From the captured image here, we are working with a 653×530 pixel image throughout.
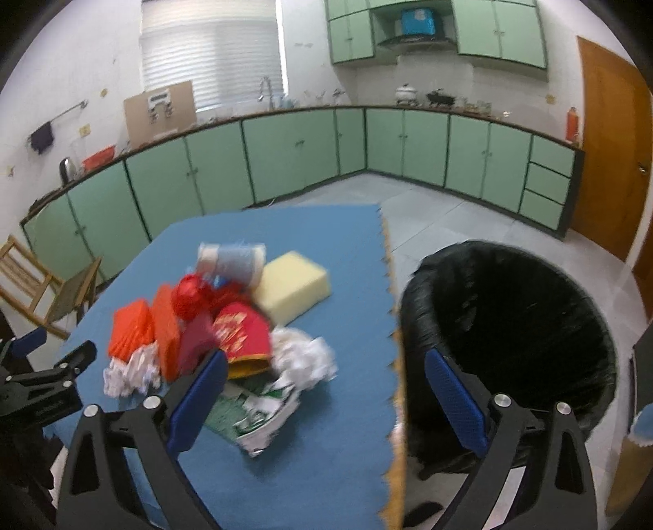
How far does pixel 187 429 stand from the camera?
66mm

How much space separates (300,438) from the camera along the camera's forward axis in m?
0.182

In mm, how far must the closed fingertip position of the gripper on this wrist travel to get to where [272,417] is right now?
76

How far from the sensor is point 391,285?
1.065 ft

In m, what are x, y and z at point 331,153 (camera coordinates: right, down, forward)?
(0.039, -1.165, 2.155)

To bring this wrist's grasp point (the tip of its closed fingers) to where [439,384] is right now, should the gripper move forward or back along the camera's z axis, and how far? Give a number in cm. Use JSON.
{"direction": "back", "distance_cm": 3.6}

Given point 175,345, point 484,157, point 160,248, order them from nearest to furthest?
point 175,345
point 160,248
point 484,157

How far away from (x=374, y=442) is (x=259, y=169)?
6.389 feet

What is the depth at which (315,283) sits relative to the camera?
0.301m

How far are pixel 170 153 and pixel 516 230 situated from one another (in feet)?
8.088

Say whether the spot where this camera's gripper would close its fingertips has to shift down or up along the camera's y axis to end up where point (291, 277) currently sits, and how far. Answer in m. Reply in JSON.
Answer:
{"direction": "up", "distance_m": 0.037}

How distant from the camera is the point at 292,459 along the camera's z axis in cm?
16.5

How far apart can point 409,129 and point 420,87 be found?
74.3 centimetres

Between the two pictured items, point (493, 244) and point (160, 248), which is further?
point (160, 248)

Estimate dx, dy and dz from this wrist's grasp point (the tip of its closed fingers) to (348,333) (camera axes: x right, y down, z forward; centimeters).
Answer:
(2.2, 2.5, 14.1)

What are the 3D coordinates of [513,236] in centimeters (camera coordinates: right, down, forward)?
(130.5, -28.9, 139.0)

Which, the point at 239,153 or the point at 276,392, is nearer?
the point at 276,392

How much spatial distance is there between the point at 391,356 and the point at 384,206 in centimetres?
172.7

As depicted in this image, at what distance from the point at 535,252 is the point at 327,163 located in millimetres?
1900

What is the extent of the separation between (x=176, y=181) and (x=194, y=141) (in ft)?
0.974

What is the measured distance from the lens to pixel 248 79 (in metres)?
1.720

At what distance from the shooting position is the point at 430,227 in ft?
4.970

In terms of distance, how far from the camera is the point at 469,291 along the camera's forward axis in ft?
1.174

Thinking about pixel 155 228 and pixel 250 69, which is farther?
pixel 250 69

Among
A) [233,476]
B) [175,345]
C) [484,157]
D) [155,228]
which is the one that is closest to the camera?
[233,476]

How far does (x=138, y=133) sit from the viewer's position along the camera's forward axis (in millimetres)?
1143

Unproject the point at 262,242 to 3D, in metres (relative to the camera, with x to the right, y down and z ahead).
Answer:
(-0.119, -0.063, 0.446)
